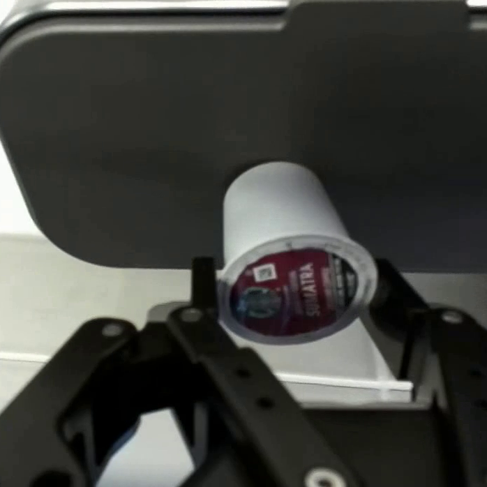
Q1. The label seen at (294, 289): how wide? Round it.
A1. 4cm.

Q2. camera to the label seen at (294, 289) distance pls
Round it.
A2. 15cm.

